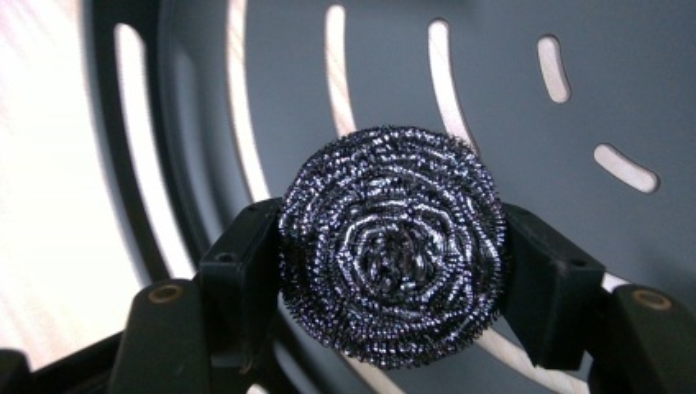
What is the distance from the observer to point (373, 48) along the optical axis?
13.6 cm

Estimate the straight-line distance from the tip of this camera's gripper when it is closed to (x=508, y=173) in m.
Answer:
0.057

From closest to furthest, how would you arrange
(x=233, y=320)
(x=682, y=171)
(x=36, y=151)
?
1. (x=233, y=320)
2. (x=682, y=171)
3. (x=36, y=151)

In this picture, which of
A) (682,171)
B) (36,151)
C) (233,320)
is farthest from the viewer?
(36,151)

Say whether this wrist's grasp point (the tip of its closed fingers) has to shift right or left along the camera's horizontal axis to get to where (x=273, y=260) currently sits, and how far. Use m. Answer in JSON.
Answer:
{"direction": "left", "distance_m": 0.026}

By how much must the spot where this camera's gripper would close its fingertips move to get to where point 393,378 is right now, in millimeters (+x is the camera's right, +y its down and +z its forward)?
(9, 61, 23)

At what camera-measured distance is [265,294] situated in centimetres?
7.6

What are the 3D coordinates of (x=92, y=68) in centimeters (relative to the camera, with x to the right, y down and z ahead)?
(-7.9, -4.0, 10.9)

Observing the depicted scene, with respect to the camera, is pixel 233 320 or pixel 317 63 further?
pixel 317 63

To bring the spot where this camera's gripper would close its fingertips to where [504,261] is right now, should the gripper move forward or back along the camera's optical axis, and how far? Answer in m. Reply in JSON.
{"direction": "back", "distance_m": 0.038}

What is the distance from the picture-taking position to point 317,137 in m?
0.138

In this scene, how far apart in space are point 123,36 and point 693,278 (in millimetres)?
236

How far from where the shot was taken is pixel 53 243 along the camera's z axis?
14.9 cm

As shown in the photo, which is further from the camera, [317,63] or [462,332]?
[317,63]

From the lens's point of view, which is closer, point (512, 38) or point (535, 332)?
point (535, 332)

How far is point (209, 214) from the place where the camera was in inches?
5.49

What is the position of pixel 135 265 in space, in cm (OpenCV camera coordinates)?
(-8.2, 2.6, 13.7)

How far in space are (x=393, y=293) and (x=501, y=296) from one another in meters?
0.028

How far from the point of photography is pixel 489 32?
0.433ft

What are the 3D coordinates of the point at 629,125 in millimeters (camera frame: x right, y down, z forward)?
(103, -26, 128)

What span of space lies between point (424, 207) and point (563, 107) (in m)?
0.097

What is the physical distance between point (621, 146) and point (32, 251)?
23.7 cm

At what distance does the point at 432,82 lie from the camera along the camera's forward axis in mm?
134

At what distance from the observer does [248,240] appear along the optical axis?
7.3 centimetres

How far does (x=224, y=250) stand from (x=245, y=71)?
3.71 inches

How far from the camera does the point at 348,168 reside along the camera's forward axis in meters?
0.069

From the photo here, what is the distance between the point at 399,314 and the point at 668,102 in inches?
5.24
